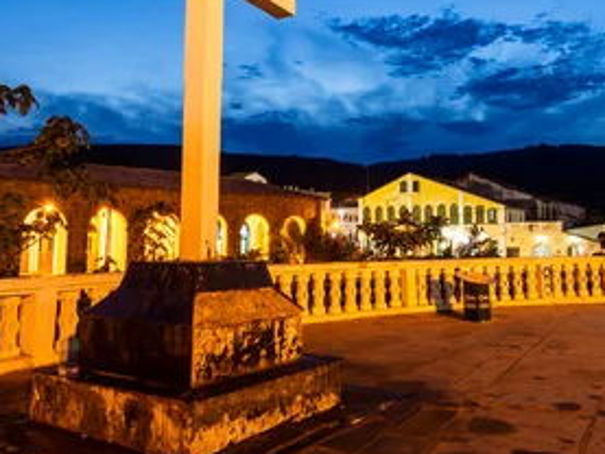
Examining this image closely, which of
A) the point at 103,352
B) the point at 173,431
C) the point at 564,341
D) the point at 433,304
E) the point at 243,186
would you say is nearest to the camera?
the point at 173,431

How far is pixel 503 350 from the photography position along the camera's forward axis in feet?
24.2

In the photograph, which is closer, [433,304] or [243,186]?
[433,304]

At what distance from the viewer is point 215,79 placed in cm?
464

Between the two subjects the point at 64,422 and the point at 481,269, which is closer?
the point at 64,422

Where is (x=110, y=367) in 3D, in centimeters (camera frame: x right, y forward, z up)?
(-120, 422, -86)

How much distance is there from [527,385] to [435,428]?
165 centimetres

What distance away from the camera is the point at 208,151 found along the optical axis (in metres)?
4.61

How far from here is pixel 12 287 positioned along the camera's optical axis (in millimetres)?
6138

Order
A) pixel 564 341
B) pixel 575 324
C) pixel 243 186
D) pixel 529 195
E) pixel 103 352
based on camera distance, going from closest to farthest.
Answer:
pixel 103 352
pixel 564 341
pixel 575 324
pixel 243 186
pixel 529 195

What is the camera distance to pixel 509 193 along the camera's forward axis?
51548mm

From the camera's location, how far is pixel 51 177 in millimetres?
7535

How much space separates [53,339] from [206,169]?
3.02 metres

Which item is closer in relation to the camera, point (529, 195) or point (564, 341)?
point (564, 341)

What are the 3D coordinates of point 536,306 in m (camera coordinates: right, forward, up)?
(4.44, 12.32, -1.48)

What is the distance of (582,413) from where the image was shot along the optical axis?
4.66m

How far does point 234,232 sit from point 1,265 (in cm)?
2387

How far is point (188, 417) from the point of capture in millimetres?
3562

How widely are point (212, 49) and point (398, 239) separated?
47.1 ft

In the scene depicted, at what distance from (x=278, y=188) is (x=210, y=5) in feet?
99.9

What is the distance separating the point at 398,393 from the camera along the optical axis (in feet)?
17.2

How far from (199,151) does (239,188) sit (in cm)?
2786

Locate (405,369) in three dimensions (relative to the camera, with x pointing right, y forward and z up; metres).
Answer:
(0.99, 6.31, -1.34)
